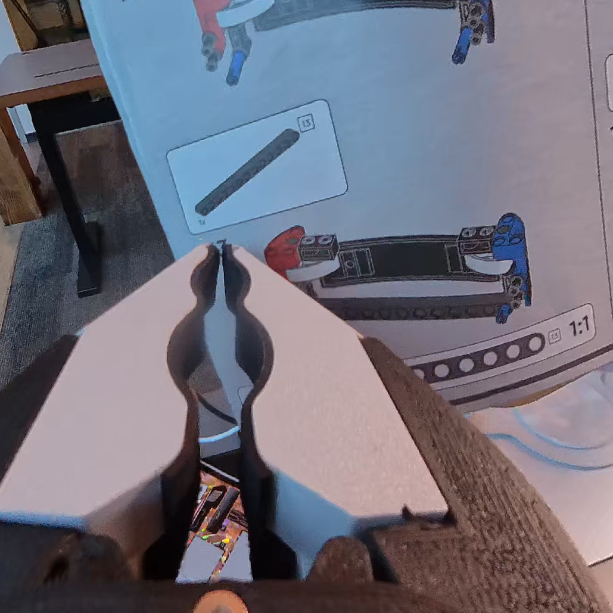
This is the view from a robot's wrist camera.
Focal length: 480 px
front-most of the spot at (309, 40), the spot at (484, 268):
The spot at (309, 40).
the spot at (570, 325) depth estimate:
18.1 cm.
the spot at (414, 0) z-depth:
14.1 cm.
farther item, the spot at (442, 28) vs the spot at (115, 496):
The spot at (442, 28).
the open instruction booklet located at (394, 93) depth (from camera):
14.7 cm.
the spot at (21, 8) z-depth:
270.1 cm.
